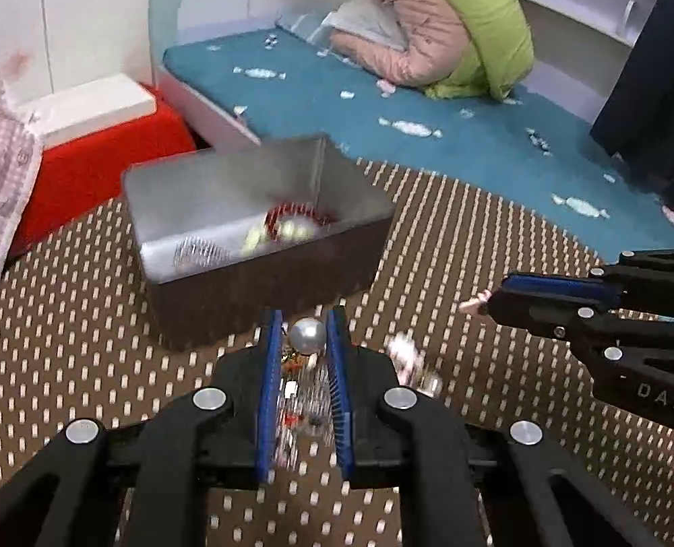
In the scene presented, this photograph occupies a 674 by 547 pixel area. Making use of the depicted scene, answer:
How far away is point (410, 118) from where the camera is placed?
3.582 ft

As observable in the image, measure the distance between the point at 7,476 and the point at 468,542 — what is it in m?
0.22

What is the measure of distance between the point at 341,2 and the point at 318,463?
192.9cm

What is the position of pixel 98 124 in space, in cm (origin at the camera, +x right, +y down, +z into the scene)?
(-67.3, -40.4, 97.2)

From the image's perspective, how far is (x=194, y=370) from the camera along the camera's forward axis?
0.22 metres

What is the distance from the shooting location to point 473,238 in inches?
13.16

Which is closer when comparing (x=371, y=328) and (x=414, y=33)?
(x=371, y=328)

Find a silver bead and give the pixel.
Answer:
(307, 335)

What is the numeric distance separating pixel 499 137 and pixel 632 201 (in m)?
0.47

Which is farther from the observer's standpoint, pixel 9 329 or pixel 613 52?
pixel 613 52

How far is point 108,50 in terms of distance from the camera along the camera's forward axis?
1.09 metres

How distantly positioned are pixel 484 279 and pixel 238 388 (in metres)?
0.25

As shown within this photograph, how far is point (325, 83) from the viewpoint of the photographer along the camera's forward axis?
117.5cm

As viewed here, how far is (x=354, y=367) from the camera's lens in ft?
0.31

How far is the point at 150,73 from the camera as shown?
1.26 meters

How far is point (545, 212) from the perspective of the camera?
874 mm

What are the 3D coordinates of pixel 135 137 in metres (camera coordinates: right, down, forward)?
(-0.582, -0.382, 1.051)

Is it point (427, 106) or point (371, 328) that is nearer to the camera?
point (371, 328)
